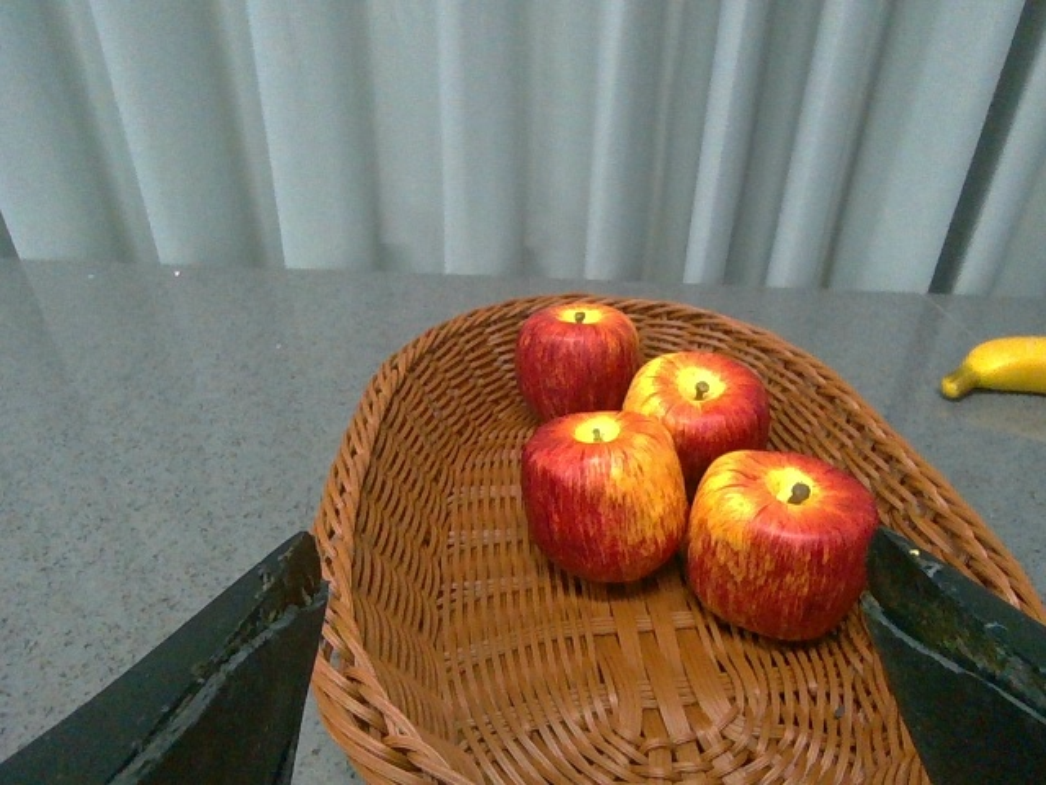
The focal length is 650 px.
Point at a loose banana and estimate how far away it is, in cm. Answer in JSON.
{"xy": [1001, 365], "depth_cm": 44.7}
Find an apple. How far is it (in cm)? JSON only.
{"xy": [780, 542], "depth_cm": 22.5}
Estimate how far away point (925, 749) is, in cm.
8.6
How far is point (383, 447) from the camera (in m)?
0.288
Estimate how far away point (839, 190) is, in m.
0.610
